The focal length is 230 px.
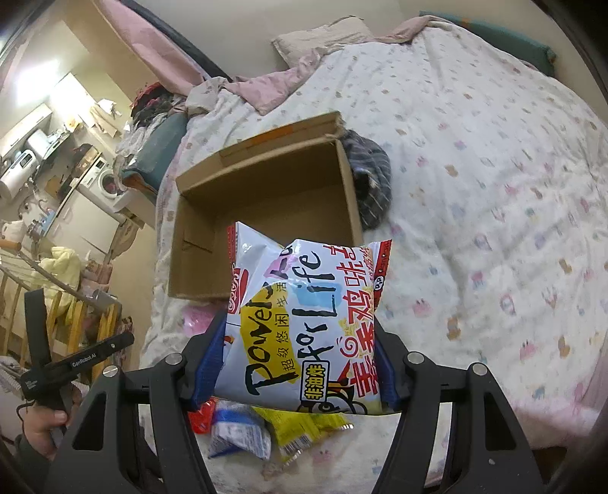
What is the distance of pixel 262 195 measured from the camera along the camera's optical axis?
0.399 m

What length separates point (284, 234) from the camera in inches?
15.00

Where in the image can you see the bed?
(494, 190)

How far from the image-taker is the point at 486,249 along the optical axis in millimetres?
231

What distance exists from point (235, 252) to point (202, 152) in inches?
25.20

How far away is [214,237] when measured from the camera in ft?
1.448

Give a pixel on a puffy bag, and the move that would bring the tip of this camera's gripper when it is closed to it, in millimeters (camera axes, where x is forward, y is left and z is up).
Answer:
(304, 323), offset (-47, -3, 11)

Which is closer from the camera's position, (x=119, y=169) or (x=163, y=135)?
(x=163, y=135)

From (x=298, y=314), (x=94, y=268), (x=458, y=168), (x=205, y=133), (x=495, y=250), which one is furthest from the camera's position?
(x=94, y=268)

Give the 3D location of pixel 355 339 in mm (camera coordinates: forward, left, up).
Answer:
(82, -23, -33)

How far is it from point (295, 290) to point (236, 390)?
1.83 inches

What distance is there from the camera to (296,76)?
72.1 centimetres

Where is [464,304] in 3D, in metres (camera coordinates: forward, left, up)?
(0.221, -0.203, -0.062)

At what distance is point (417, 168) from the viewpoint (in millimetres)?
341

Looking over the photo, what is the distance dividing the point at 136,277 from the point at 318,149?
179.6 centimetres

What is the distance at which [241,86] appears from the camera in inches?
30.91

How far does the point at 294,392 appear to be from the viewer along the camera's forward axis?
7.5cm

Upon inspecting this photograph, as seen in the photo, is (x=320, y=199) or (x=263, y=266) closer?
(x=263, y=266)

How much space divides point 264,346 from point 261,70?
171.3 centimetres
